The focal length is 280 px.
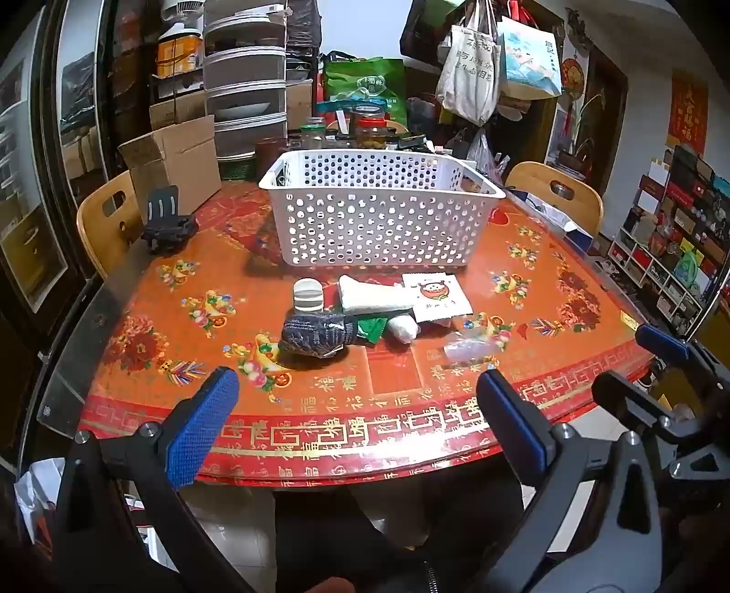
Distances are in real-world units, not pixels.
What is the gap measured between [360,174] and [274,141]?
28.3cm

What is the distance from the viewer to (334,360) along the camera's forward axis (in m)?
0.27

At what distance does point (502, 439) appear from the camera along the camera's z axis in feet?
0.26

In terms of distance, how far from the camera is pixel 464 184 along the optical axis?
1.362 ft

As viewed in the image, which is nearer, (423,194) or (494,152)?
(423,194)

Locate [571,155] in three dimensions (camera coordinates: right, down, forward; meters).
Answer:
(1.750, -1.089, 1.600)

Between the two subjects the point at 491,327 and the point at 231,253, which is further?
the point at 231,253

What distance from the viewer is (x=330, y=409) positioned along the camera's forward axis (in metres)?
0.23

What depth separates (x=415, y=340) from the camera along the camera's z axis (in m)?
0.29

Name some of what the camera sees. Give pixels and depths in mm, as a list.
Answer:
- white perforated basket (379,219): 319 mm
- black stand (167,224): 388 mm
- cardboard box (178,160): 432 mm
- table (365,411): 231 mm

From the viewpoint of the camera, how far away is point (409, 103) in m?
1.16

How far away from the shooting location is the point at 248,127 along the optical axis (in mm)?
614

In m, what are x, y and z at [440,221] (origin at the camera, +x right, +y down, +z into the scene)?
(0.102, -0.081, 0.326)

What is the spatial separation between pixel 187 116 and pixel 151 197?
792mm

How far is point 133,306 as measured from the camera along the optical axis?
306 mm

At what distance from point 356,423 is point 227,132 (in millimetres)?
740

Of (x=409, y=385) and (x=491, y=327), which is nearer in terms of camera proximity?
(x=409, y=385)

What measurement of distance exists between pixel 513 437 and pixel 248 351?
0.26 m
